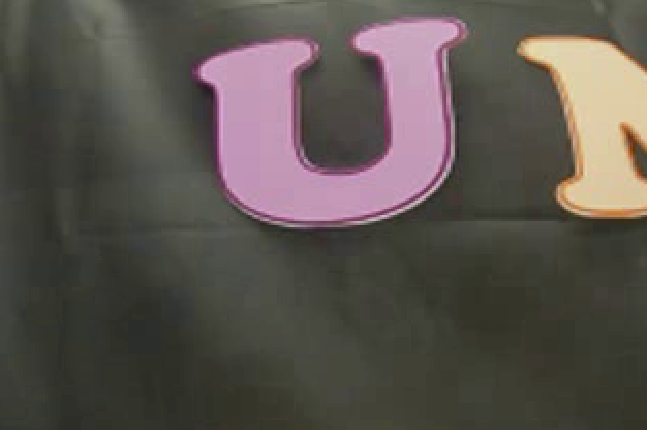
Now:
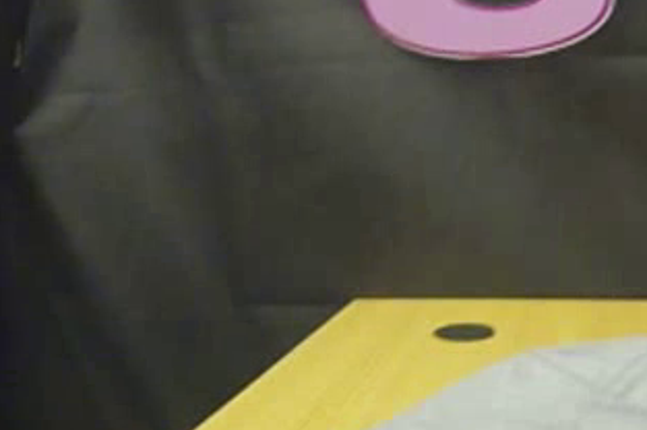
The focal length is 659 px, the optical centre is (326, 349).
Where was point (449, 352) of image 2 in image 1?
out of view
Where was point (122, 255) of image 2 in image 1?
out of view
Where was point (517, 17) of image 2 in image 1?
[357, 181]
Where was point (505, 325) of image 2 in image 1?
out of view
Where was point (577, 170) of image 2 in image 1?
[409, 344]
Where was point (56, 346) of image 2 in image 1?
out of view
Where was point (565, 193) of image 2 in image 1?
[395, 367]
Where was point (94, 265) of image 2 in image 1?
out of view
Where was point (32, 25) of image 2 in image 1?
out of view
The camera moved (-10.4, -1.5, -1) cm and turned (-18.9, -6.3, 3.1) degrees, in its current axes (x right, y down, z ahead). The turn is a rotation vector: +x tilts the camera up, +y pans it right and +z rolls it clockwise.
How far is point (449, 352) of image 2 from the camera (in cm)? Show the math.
Match in image 1: out of view, so can't triangulate
Estimated depth ≈ 51.7 cm
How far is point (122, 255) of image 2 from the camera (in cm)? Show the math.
Match in image 1: out of view, so can't triangulate
Estimated depth ≈ 69.0 cm
